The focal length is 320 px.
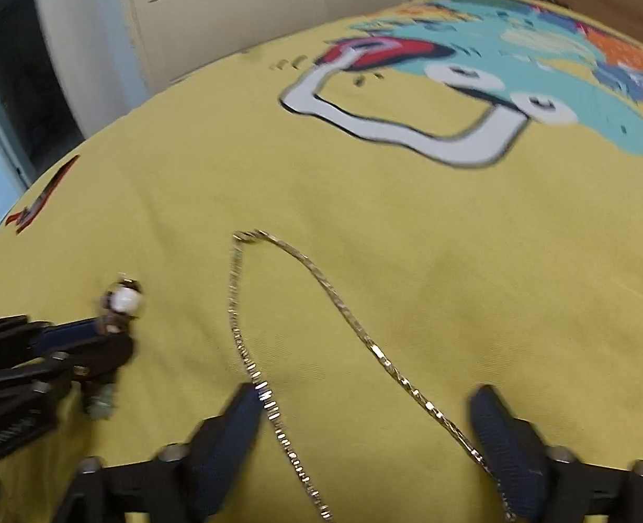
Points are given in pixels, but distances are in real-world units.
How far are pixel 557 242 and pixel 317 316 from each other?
12.2 centimetres

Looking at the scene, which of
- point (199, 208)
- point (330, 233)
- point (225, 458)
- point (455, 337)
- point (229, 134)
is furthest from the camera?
point (229, 134)

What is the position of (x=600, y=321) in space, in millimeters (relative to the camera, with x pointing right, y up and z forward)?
(119, -22, 98)

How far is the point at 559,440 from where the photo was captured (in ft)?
0.250

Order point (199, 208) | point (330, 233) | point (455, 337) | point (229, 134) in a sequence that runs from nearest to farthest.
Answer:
point (455, 337), point (330, 233), point (199, 208), point (229, 134)

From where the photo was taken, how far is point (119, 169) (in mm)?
283

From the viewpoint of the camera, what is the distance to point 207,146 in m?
0.252

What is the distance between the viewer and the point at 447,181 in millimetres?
166

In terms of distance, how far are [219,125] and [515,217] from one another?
0.863ft

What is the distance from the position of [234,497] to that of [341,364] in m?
0.066

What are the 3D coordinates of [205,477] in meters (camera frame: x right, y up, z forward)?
(-0.032, -0.053, 0.065)

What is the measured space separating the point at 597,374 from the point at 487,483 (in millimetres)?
63

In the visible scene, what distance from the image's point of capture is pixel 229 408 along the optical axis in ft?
0.306

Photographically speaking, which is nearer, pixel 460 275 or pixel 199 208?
pixel 460 275

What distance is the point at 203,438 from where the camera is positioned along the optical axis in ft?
0.252

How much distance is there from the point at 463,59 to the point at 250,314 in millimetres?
390

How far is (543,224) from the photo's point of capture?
0.136m

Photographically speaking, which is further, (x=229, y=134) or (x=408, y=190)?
(x=229, y=134)

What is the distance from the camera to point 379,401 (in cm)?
10.3

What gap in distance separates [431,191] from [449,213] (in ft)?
0.062

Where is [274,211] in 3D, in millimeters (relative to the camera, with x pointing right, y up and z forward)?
(-26, 28, 174)

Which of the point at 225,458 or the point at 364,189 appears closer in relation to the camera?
the point at 225,458

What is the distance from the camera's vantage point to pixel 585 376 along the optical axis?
87 millimetres
